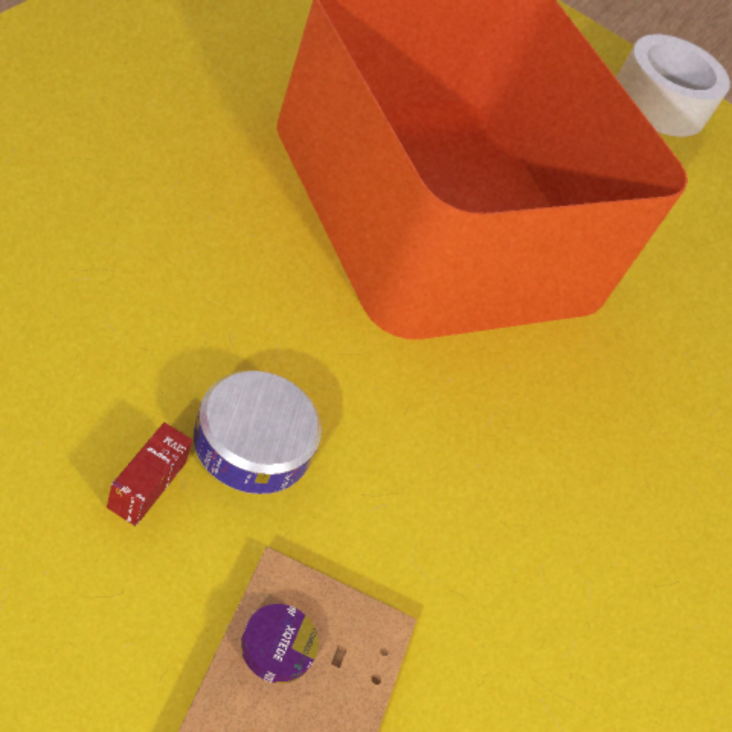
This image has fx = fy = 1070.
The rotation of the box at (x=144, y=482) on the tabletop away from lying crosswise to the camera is 64 deg.
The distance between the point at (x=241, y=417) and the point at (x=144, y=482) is 8.5 centimeters.
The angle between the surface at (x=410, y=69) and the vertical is 0 deg.
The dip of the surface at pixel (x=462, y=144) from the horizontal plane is 0 deg.
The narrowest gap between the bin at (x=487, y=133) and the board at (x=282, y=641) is 23.1 centimeters.
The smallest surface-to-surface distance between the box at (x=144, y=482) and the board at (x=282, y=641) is 7.8 centimeters.
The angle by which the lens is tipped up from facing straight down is 42 deg.
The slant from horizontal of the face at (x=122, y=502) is 90 deg.
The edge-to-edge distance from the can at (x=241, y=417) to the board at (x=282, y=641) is 4.3 centimeters.
